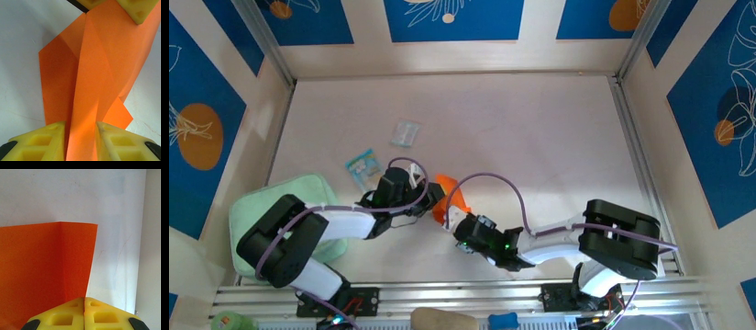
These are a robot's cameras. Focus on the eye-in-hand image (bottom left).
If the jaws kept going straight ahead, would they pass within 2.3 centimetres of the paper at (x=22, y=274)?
No.
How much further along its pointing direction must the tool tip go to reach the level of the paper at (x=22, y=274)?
2.6 centimetres.
